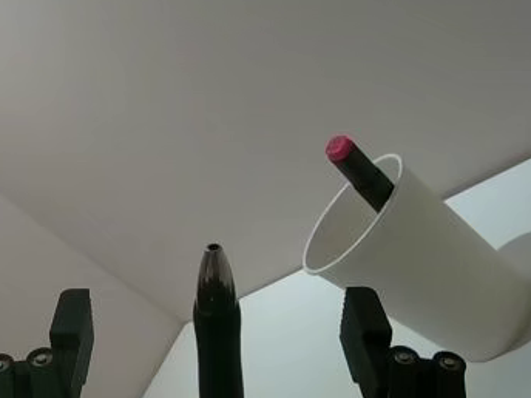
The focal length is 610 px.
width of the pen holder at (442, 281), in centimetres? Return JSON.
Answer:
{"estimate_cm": 6.8}
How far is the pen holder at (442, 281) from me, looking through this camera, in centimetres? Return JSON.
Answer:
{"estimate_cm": 32.8}
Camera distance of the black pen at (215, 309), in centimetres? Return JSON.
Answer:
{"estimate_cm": 14.5}
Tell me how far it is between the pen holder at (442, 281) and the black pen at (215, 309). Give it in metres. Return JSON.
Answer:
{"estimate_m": 0.228}
